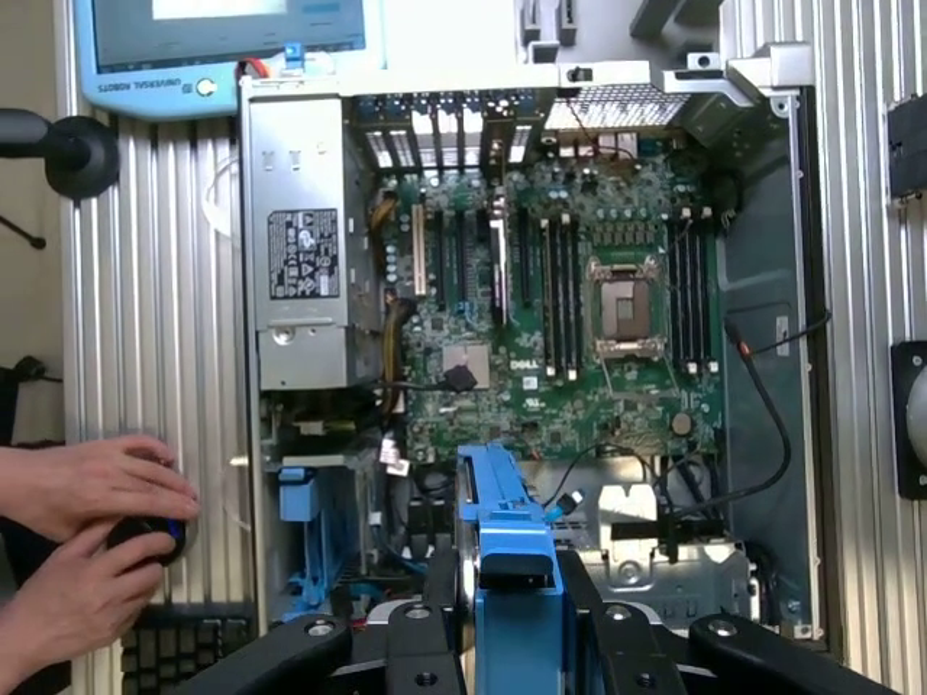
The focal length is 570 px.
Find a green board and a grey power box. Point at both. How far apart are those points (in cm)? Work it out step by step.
Green board: pixel (623, 401), depth ≈ 55.4 cm
Grey power box: pixel (313, 303), depth ≈ 40.9 cm
Gap in the image plane ≈ 27.6 cm
Depth gap = 55.4 - 40.9 = 14.5 cm
Distance = √(gap in the image plane² + depth gap²) = √(27.6² + 14.5²) = 31.2 cm
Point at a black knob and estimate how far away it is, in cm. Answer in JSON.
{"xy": [133, 527], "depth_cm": 52.6}
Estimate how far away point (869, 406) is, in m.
0.575
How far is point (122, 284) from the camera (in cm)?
58.3
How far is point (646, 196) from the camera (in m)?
0.555
